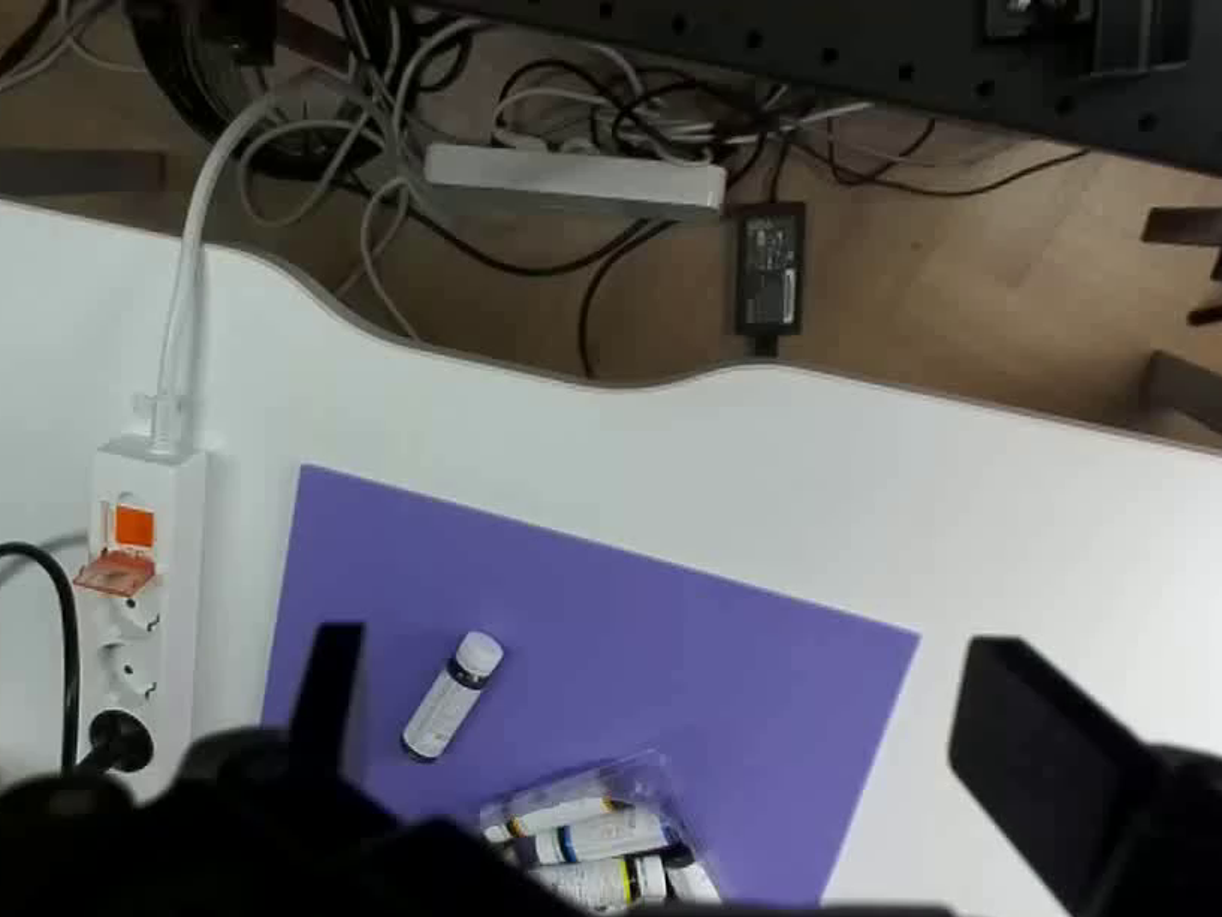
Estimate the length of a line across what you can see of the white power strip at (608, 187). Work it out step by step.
Actual span ~ 31.5 cm
Endpoints: (425, 172), (724, 197)
Span in pixels = sqrt((724 - 425)**2 + (197 - 172)**2) = 300 px
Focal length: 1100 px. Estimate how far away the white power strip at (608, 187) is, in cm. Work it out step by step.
Distance from the camera = focal length * actual span / span in pixels = 1100 * 31.5 / 300 = 115.5 cm
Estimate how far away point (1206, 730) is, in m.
0.524
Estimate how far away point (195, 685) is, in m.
0.644
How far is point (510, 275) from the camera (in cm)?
124.7
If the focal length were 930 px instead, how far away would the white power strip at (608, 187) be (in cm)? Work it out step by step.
Distance from the camera = focal length * actual span / span in pixels = 930 * 31.5 / 300 = 97.7 cm
